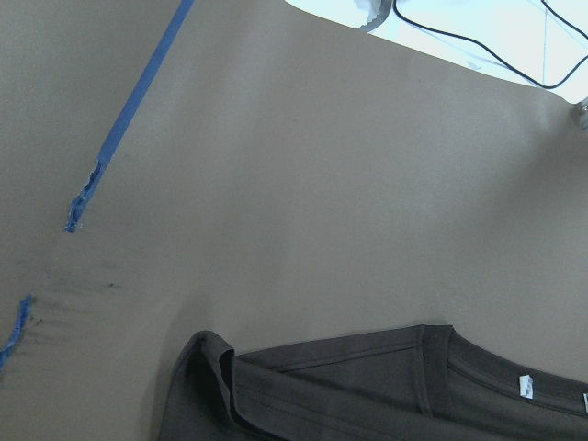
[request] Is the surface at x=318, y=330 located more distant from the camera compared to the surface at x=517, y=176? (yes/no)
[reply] No
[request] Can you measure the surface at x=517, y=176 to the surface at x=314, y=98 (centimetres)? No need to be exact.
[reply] 18 cm
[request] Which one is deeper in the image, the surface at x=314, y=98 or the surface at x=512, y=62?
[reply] The surface at x=512, y=62
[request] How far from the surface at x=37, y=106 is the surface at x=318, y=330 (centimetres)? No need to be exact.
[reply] 26 cm
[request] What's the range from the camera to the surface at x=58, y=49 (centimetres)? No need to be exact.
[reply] 33 cm
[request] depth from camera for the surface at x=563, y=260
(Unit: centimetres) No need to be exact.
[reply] 34 cm
